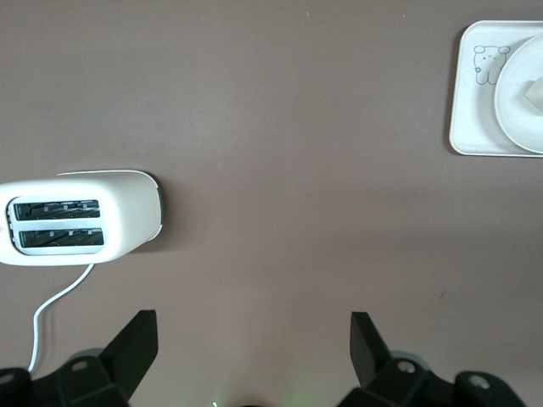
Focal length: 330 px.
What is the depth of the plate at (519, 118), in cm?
54.9
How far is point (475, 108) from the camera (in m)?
0.57
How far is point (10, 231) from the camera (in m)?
0.48
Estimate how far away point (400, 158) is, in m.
0.60
